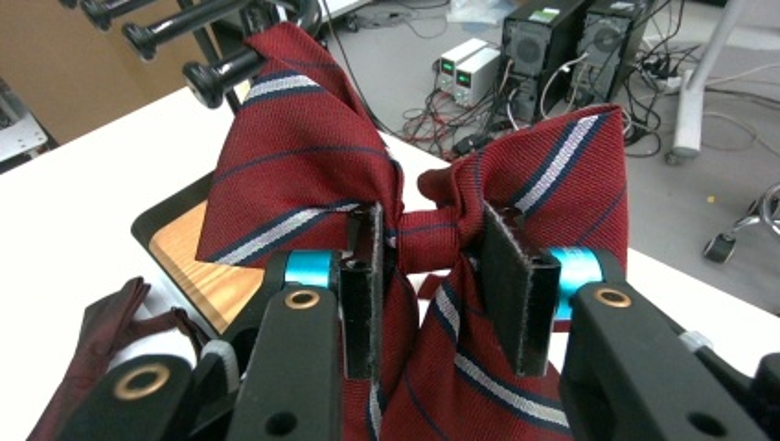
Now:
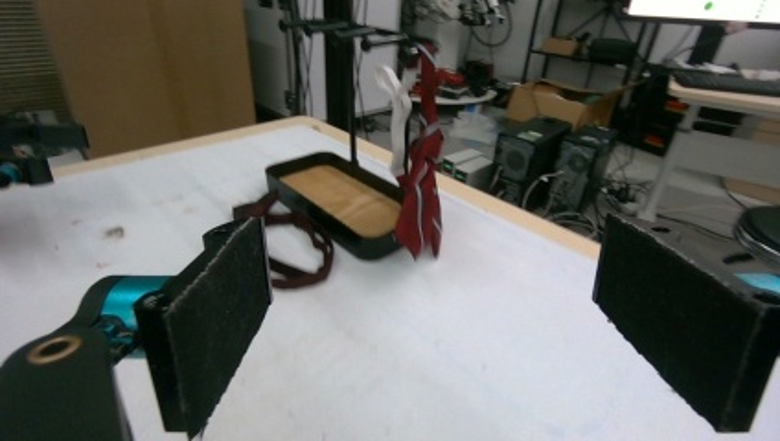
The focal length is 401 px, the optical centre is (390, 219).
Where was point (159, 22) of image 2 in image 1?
out of view
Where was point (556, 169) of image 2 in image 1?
[579, 53]
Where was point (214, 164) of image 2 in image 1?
[83, 198]
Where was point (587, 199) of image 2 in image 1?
[618, 82]
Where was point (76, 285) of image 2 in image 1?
out of view
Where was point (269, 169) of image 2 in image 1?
[138, 222]
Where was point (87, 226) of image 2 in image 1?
out of view
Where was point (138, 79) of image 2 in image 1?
[60, 19]
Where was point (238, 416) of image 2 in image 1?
out of view
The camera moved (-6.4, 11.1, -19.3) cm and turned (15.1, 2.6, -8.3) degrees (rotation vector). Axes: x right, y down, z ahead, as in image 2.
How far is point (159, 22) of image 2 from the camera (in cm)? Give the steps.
In image 1: out of view, so can't triangulate
Depth ~ 163.3 cm
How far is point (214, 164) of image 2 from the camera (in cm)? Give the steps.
In image 1: (83, 198)
Lens distortion: small
Corrected for the turn = (83, 198) rotated by (-15.1, -2.6, 8.3) degrees = (50, 258)
Parallax in x = 50 - 214 = -164 px
Pixels from centre = 50 - 390 = -340 px
Depth = (focal length * move right - pixels from centre * move ahead) / parallax = (401 * (-6.4) - (-340) * (-19.3)) / (-164) = (-2566.4 - 6562) / (-164) = -9128.4 / (-164) = 55.7 cm
